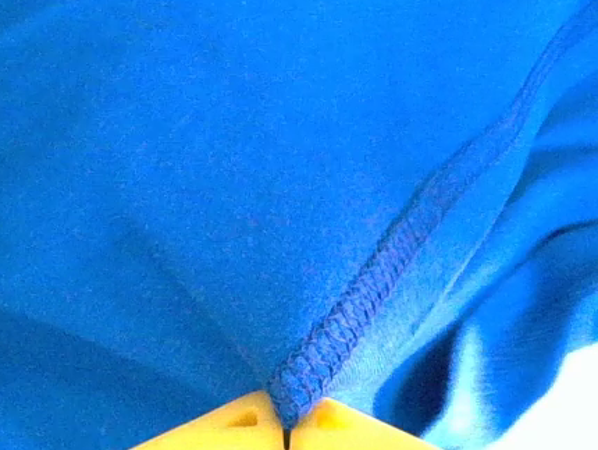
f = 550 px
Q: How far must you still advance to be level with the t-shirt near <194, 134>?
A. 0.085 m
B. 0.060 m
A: B
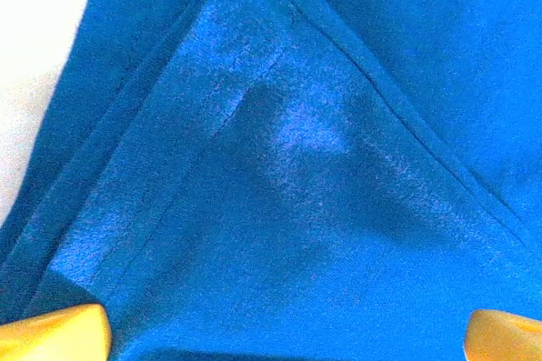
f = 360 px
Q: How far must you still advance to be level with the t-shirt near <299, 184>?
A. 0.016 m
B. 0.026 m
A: B
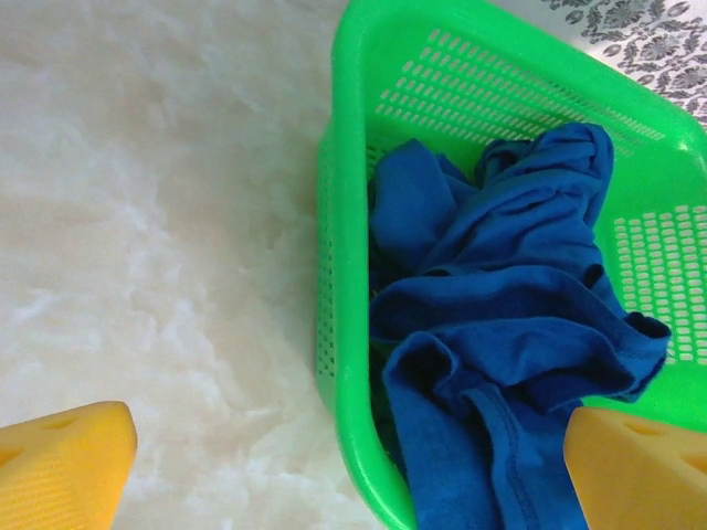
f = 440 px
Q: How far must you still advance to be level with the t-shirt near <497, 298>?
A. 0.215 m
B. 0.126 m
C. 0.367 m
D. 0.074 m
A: B
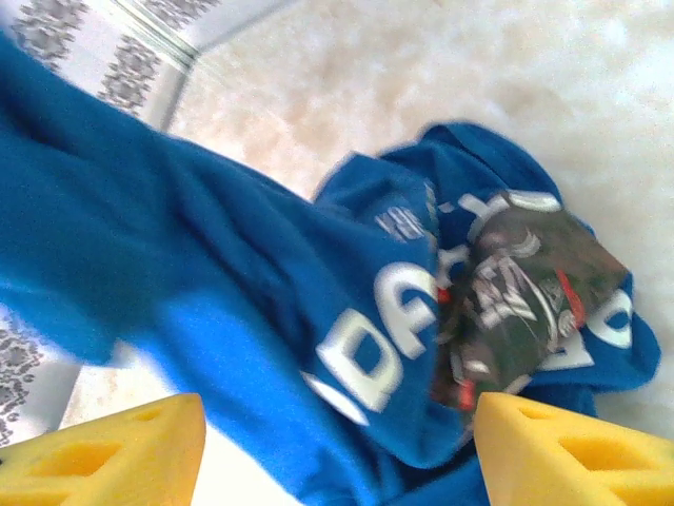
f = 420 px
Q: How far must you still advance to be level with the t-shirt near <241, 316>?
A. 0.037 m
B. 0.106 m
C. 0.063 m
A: A
